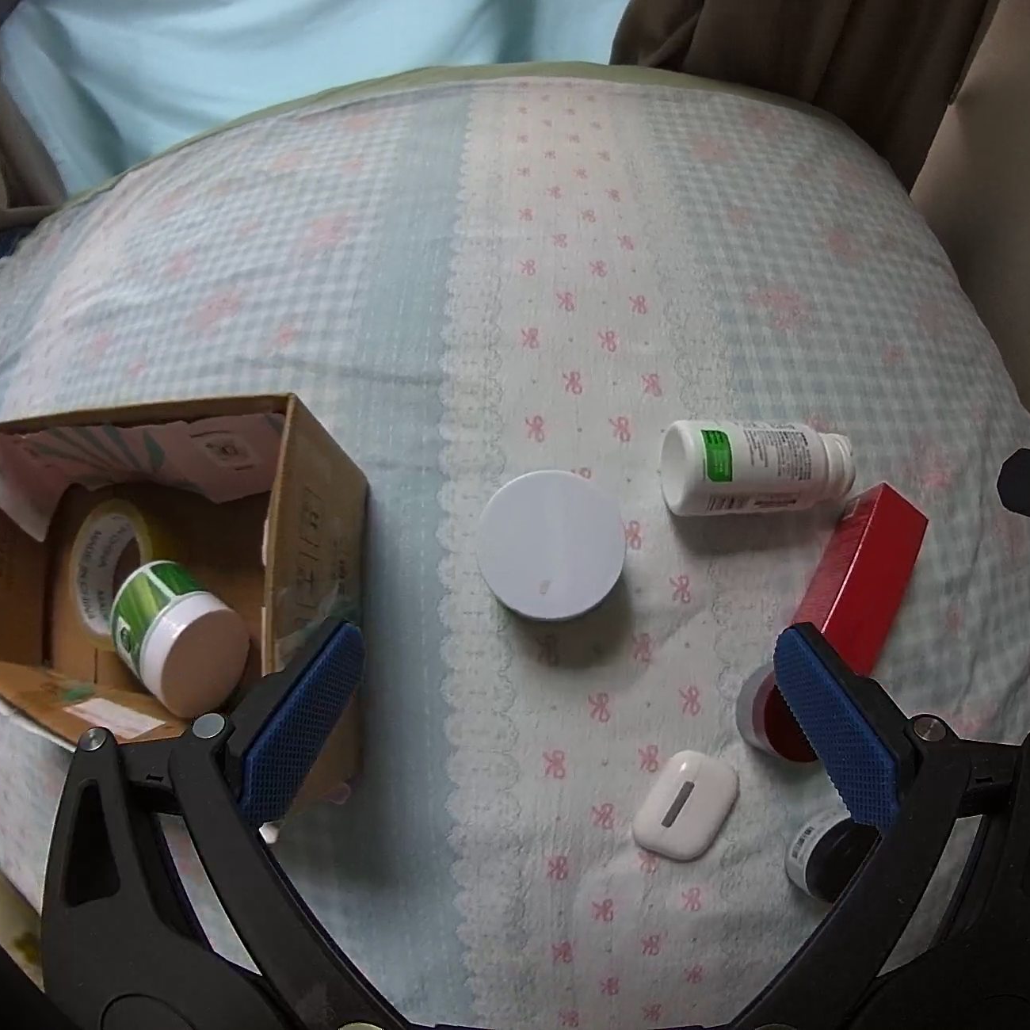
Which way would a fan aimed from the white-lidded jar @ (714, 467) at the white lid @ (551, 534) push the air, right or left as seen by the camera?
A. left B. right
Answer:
A
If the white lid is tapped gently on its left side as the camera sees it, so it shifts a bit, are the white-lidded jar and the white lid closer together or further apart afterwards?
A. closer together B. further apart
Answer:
A
